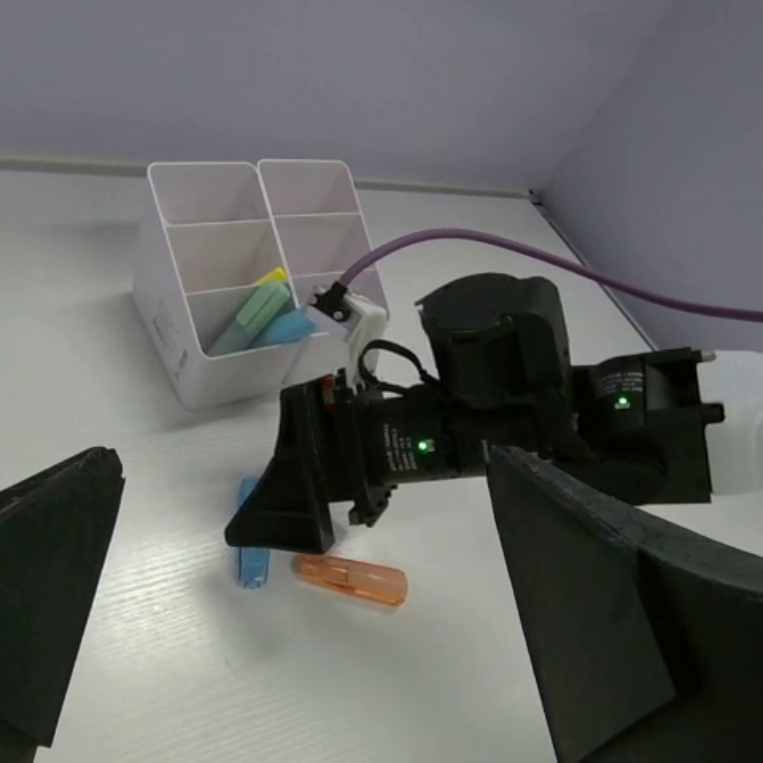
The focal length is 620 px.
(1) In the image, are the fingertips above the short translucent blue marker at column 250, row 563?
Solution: yes
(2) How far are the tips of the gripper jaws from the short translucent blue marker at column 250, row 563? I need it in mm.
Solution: 309 mm
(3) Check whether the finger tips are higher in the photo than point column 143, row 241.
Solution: no
